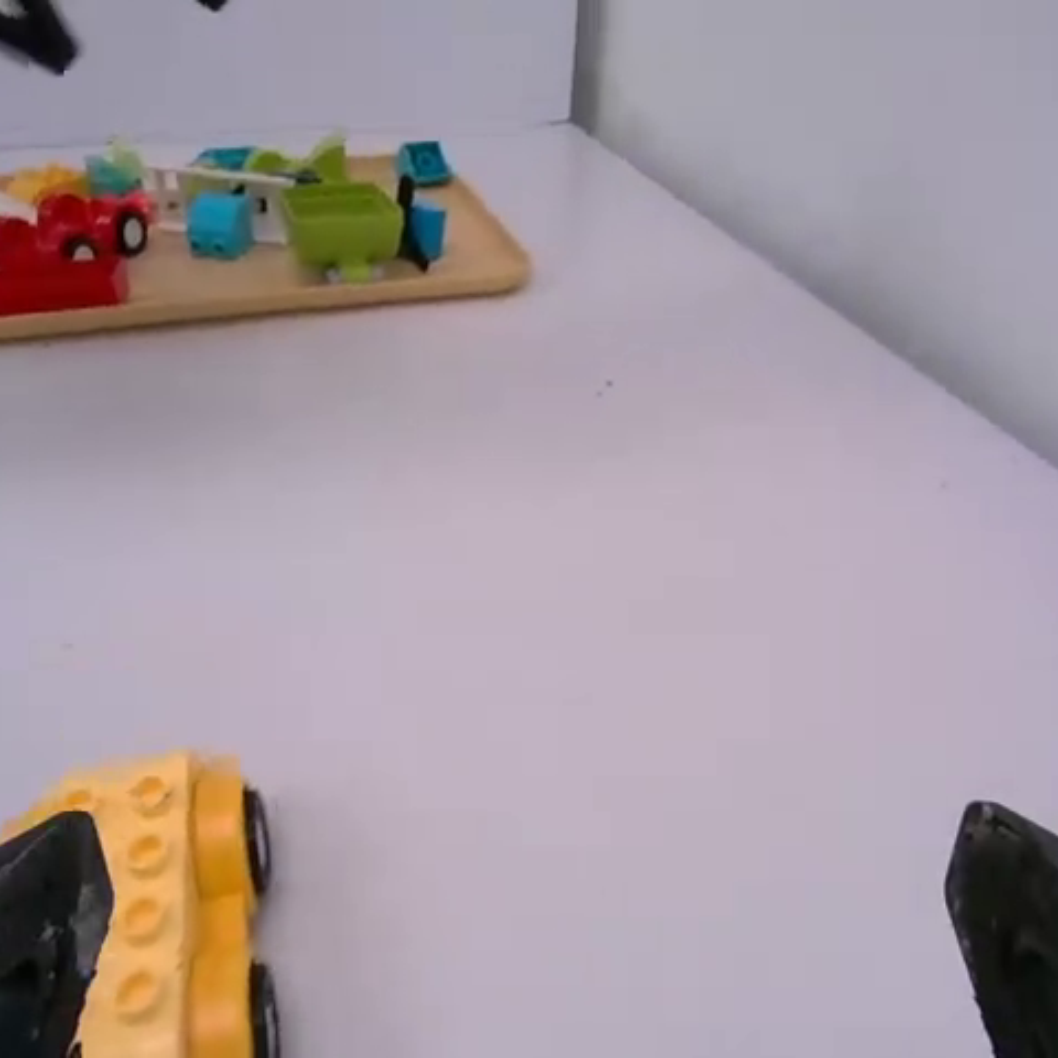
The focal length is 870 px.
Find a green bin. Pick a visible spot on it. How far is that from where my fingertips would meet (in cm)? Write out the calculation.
Where the fingertips would meet: at (531, 856), depth ≈ 9.5 cm
Green bin: at (342, 223), depth ≈ 49.4 cm
Ahead = object depth − fingertip depth = 49.4 − 9.5 = 39.9 cm
Right of the fingertips ≈ -10.5 cm
Down from the fingertips ≈ -21.6 cm
Distance = √(ahead² + right² + down²) = √(39.9² + (-10.5)² + (-21.6)²) = 46.6 cm
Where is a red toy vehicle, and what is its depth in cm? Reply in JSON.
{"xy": [89, 228], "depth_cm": 51.8}
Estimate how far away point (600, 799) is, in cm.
25.7
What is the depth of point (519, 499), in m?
0.372
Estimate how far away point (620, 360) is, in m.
0.476
